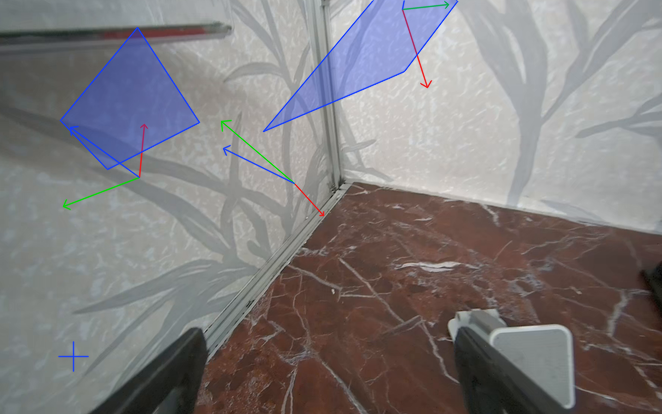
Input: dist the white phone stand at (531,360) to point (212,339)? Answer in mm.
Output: 357
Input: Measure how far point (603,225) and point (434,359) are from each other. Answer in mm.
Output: 380
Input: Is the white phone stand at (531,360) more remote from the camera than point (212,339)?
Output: no
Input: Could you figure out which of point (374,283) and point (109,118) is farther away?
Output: point (374,283)
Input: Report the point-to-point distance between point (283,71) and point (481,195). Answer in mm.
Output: 462
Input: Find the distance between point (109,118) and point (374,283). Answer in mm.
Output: 377
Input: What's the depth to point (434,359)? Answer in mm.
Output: 293
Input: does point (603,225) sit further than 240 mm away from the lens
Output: yes
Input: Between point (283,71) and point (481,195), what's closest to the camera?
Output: point (283,71)
